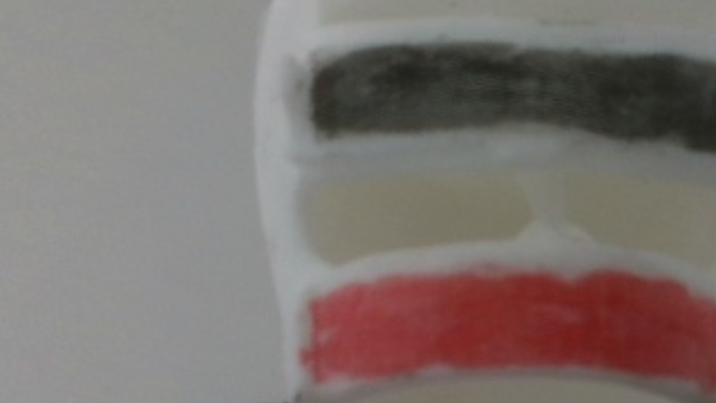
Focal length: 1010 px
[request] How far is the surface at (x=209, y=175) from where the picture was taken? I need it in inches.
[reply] 10.1
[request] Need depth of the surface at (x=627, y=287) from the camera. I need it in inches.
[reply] 3.5
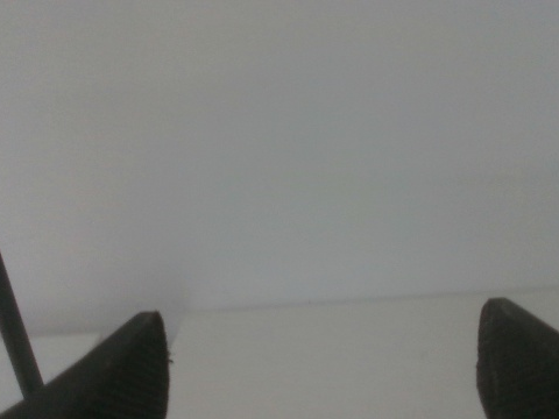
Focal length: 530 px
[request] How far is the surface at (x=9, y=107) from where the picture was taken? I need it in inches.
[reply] 24.1
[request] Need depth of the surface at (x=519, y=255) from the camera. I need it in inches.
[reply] 25.8
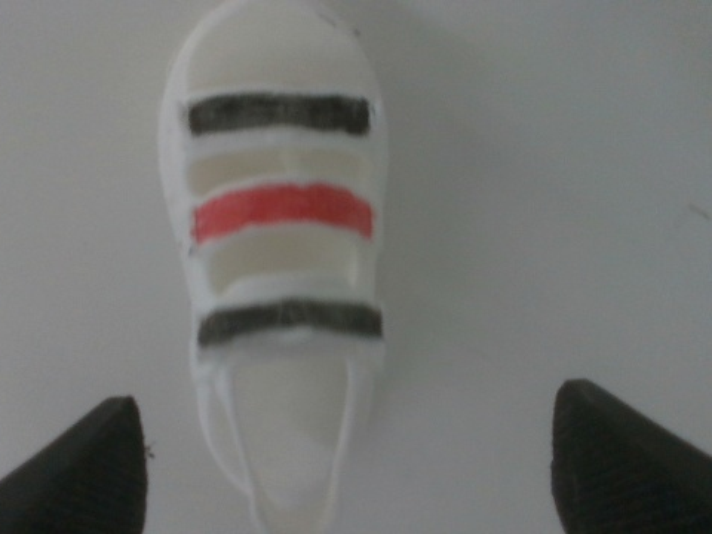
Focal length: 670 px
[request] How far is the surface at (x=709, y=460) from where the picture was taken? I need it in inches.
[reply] 3.5
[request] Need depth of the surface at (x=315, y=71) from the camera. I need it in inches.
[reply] 6.2
